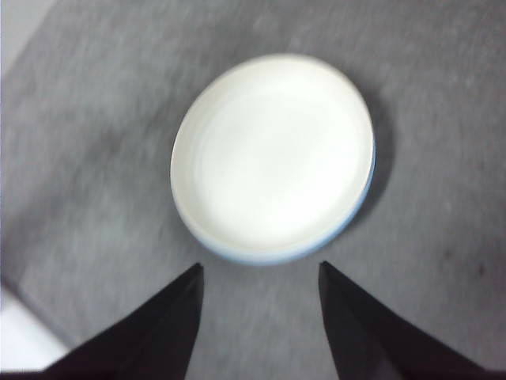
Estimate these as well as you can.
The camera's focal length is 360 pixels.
Depth estimate for the narrow blue crescent at 365,191, please. (in centimetres)
Answer:
29.0
which way to nudge the arm for the narrow blue crescent at 365,191, left or right
Answer:
right
